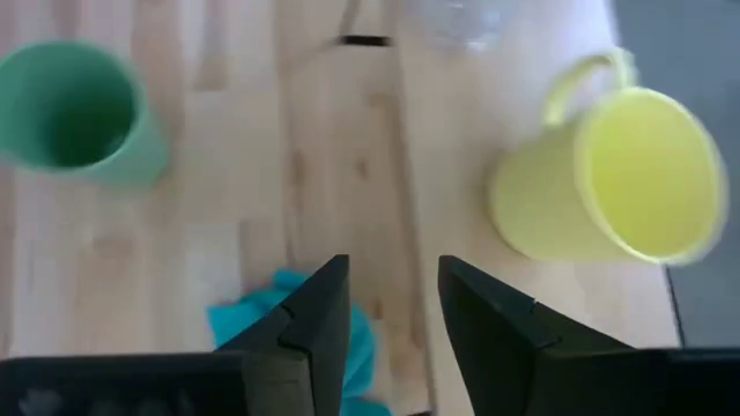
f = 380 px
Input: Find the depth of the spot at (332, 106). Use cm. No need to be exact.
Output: Its depth is about 40 centimeters.
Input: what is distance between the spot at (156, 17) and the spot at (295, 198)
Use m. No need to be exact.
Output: I'd say 0.22 meters.
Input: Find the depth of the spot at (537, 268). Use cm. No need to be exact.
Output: Somewhere near 26 centimeters.
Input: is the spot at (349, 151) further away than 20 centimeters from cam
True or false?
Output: true
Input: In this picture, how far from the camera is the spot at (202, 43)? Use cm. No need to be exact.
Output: 37 centimeters or so.
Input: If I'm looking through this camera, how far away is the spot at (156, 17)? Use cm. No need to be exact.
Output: Depth: 37 centimeters.
